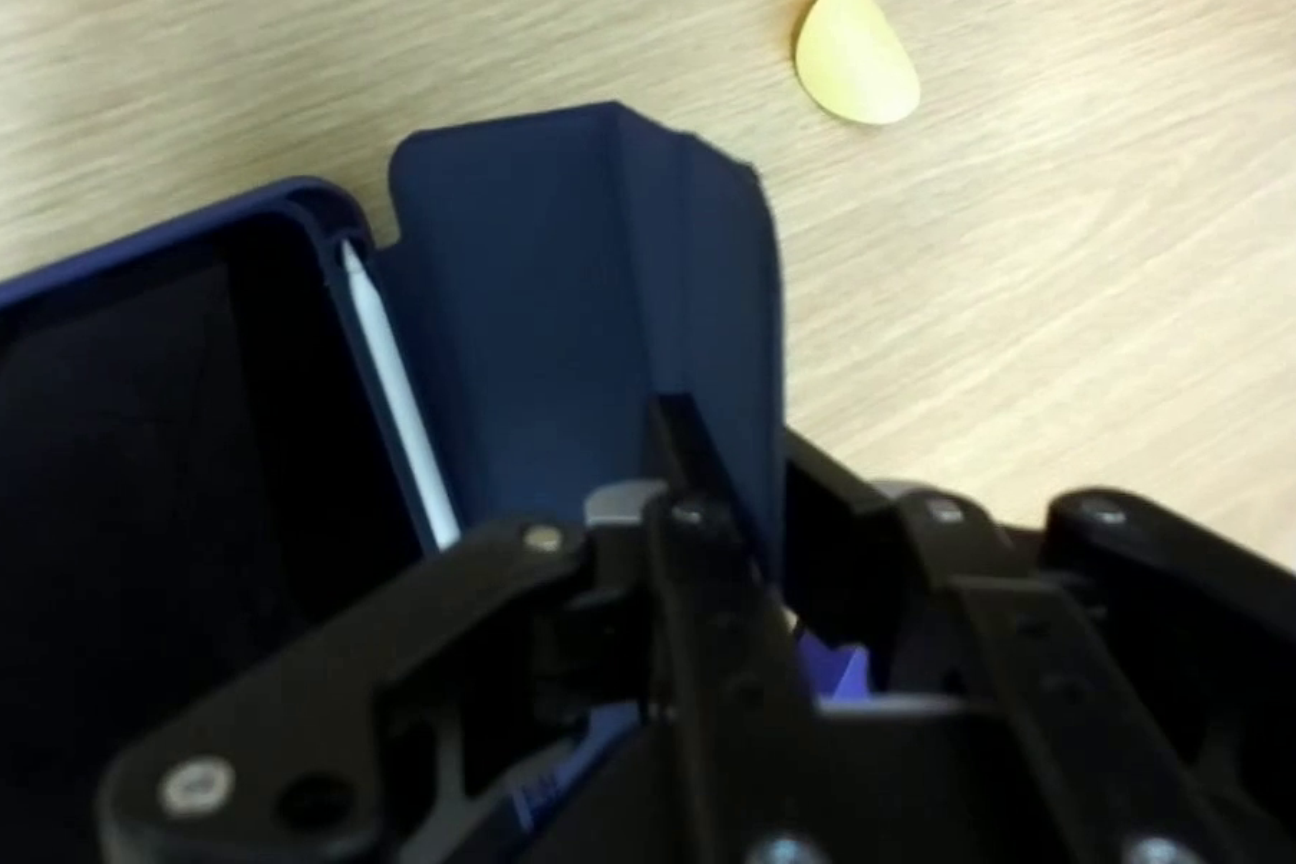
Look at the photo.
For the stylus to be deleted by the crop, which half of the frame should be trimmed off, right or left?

Left.

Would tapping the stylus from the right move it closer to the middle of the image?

No.

